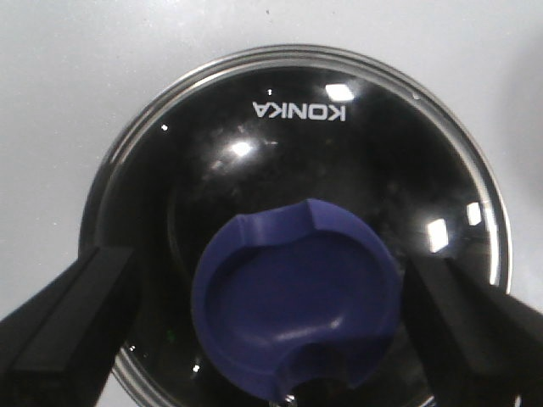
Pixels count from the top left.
Q1. How much further from the camera does point (308, 84) appear to be than point (298, 387) in inches? Roughly is fine.
A1. Approx. 2 in.

Q2. Give me the depth of point (76, 377). Give it in inches. Roughly is fine.
A2. Approx. 3 in.

Q3. Guess how far point (353, 356) is from the lens. Give it in inches. Roughly is fine.
A3. Approx. 5 in.

